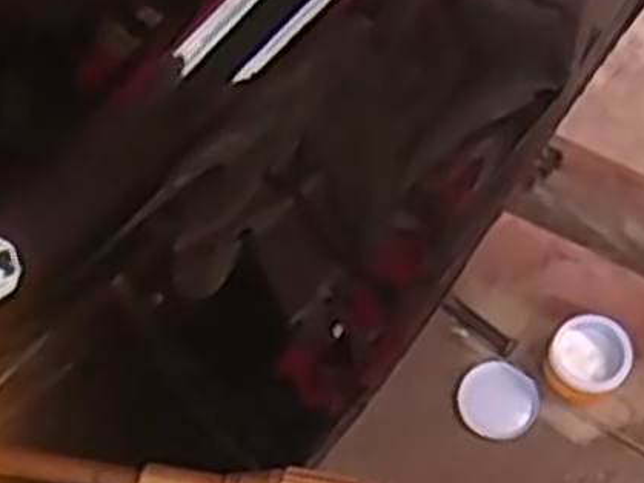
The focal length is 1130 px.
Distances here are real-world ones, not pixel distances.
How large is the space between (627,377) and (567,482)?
0.527 ft

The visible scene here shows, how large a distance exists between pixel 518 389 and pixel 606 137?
413 mm

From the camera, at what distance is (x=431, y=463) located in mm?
1457

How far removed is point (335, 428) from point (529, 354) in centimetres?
100.7

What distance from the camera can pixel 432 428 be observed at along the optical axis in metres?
1.477

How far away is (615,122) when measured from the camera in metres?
1.677

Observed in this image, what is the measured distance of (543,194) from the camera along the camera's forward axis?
4.569ft

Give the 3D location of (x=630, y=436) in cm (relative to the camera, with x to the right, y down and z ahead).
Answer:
(41.2, 25.9, 147.4)

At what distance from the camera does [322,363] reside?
21.64 inches

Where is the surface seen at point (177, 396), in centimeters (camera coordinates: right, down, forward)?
(-6.2, 6.7, 48.3)

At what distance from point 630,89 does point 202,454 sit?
135.1 centimetres

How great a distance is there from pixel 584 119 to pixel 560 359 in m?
0.384

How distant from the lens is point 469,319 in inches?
60.56

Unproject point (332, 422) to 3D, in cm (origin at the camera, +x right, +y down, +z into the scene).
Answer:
(0.5, 8.9, 55.0)

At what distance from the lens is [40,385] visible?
407 mm

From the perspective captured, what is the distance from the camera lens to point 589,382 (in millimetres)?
1449

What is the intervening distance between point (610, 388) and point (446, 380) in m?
0.216

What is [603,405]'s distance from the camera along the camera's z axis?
58.31 inches
